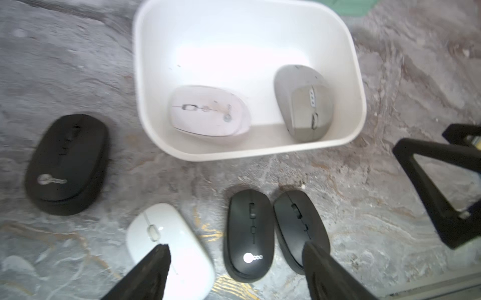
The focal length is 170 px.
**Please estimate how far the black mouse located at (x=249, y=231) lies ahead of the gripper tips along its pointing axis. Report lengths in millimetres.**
68 millimetres

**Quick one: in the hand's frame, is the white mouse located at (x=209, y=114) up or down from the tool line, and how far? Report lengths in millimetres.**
up: 39 millimetres

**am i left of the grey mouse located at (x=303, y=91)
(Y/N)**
Y

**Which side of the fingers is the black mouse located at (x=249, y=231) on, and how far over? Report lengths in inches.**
right: 0.6 inches

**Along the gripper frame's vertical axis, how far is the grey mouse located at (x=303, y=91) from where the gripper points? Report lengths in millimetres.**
up: 59 millimetres

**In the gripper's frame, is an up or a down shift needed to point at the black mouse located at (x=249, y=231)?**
down

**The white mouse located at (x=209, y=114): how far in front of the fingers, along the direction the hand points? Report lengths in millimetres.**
127 millimetres

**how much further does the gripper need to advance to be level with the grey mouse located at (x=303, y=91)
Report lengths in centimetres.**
15.6 centimetres

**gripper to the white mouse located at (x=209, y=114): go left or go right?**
left

